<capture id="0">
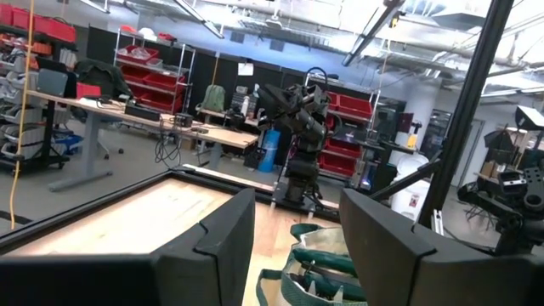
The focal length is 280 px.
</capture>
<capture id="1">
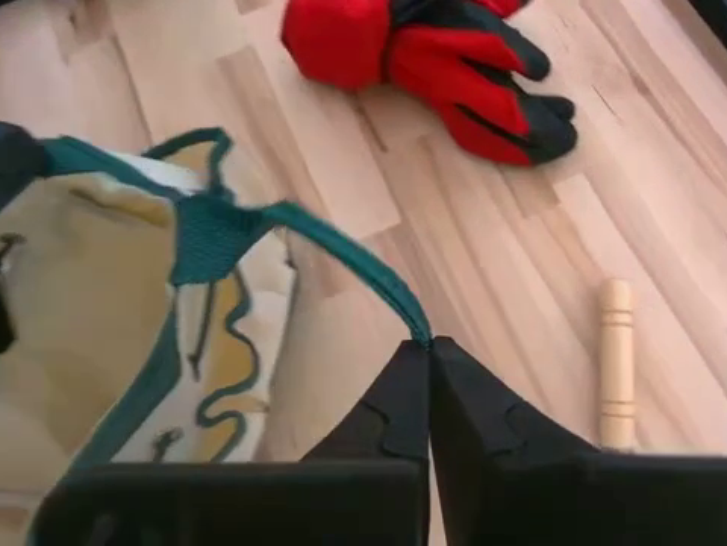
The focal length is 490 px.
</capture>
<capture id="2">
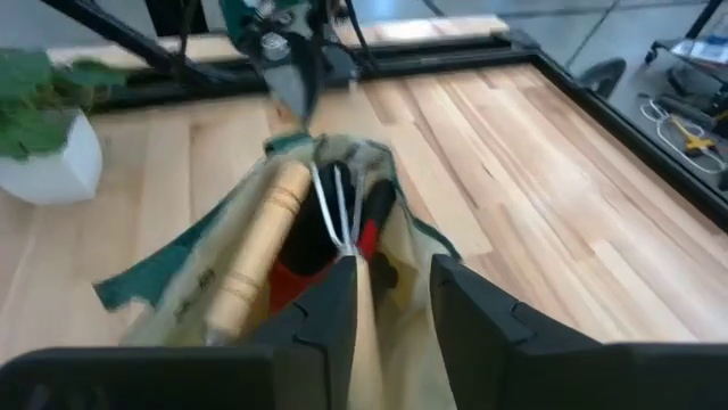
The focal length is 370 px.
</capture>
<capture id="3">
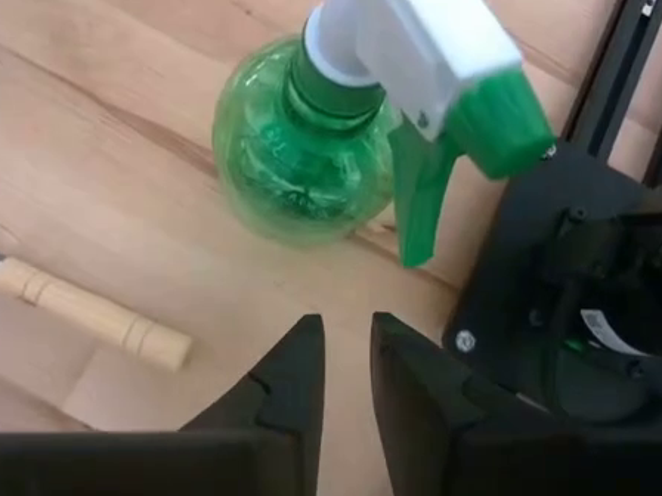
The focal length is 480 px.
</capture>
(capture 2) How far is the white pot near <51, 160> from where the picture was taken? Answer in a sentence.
The white pot near <51, 160> lies at roughly 0.31 m from the camera.
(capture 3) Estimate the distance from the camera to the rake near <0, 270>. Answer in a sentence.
The rake near <0, 270> appears at a camera distance of 0.20 m.
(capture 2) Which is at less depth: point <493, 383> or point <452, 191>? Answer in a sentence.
Of point <493, 383> and point <452, 191>, nearest the camera position is point <493, 383>.
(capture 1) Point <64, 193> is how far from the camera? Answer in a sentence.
In camera coordinates, point <64, 193> has a depth of 0.20 m.
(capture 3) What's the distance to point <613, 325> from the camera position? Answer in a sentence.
The range from the camera to point <613, 325> is 0.19 m.
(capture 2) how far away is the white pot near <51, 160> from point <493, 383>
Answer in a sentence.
From point <493, 383> to the white pot near <51, 160> it is 0.38 m.
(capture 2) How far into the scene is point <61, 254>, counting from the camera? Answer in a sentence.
Seen from the camera, point <61, 254> lies at a depth of 0.32 m.
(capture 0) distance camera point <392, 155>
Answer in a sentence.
The camera sees point <392, 155> at a depth of 3.73 m.
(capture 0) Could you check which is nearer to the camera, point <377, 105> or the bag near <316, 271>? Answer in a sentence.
Comparing point <377, 105> and the bag near <316, 271>, the smaller distance from the camera belongs to the bag near <316, 271>.
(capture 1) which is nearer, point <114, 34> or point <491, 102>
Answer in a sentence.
Depth-wise, of point <114, 34> and point <491, 102>, the nearer is point <491, 102>.
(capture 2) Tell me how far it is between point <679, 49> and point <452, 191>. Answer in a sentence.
A straight line from point <679, 49> to point <452, 191> would be 2.83 m long.
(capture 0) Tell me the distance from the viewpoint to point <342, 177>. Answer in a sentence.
The distance from the camera to point <342, 177> comes out to 4.32 m.
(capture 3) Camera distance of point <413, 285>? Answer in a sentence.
Point <413, 285> is at a depth of 0.25 m.
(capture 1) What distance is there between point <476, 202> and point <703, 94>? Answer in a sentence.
The distance of point <476, 202> from point <703, 94> is about 0.17 m.
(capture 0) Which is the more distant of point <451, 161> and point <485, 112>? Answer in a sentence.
From the camera's viewpoint, the farther of point <451, 161> and point <485, 112> is point <485, 112>.
